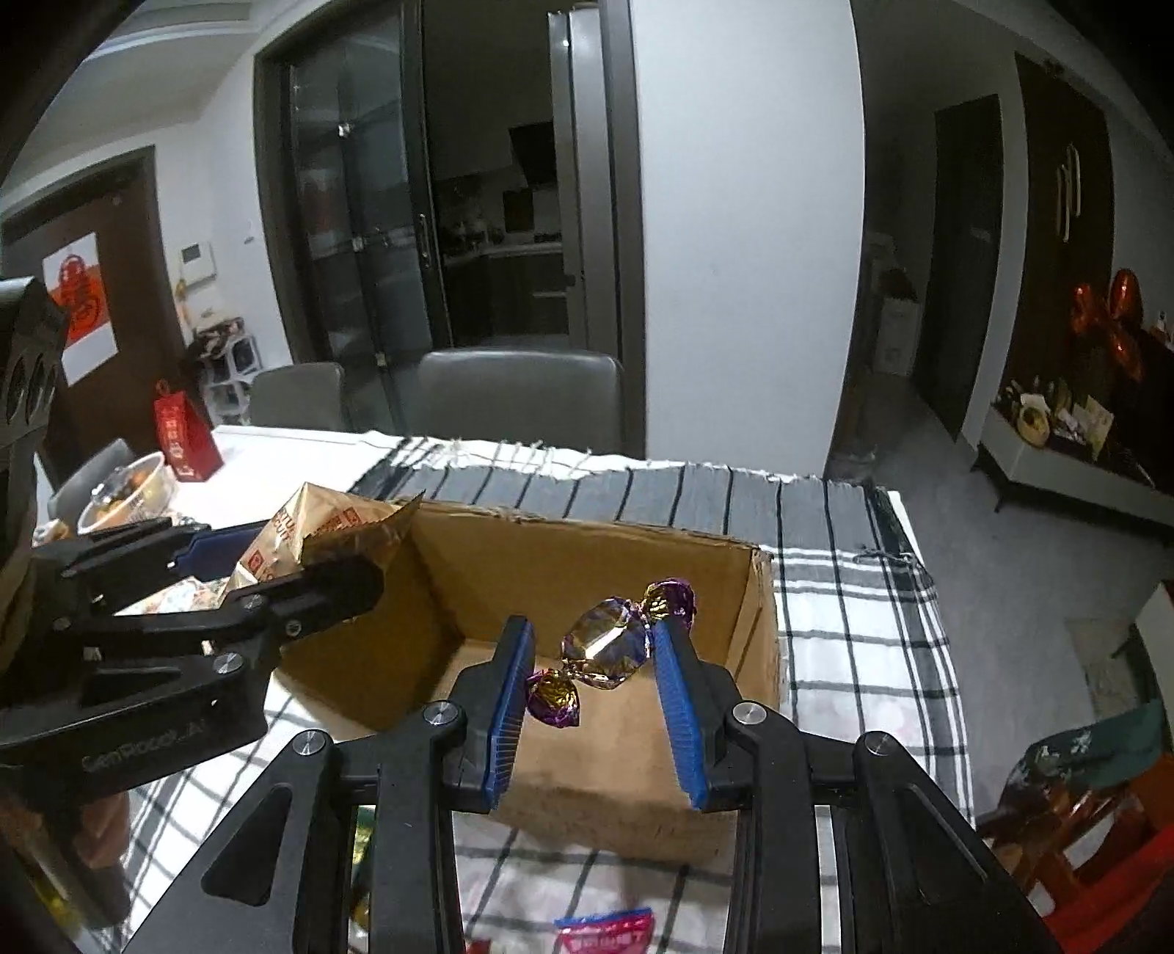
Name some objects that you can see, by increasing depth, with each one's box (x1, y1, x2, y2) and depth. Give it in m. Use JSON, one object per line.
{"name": "cardboard box", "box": [280, 502, 785, 864], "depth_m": 0.258}
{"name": "gray chair", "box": [418, 347, 621, 453], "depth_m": 0.635}
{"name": "gray chair", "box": [249, 362, 351, 432], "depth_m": 0.761}
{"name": "cardboard box", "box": [872, 298, 922, 377], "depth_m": 2.525}

